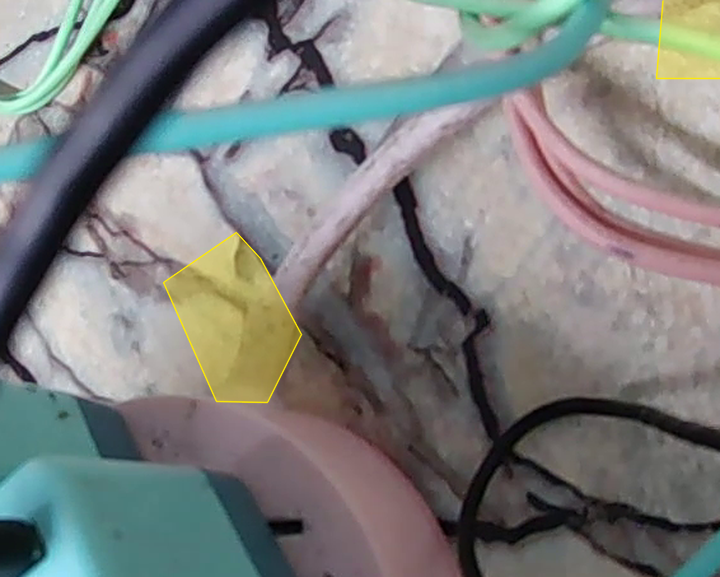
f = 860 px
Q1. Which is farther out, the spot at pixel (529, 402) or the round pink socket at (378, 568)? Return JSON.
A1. {"answer": "spot at pixel (529, 402)"}

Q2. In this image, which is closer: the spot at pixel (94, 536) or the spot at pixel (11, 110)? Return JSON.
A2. {"answer": "spot at pixel (94, 536)"}

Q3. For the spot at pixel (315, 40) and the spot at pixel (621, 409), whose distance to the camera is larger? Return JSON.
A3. {"answer": "spot at pixel (315, 40)"}

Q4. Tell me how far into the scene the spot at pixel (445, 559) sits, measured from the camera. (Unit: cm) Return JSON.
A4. {"answer_cm": 14.1}

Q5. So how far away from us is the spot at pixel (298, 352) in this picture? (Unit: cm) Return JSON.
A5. {"answer_cm": 17.3}

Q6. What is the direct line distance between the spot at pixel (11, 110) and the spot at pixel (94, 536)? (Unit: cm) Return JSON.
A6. {"answer_cm": 17.2}

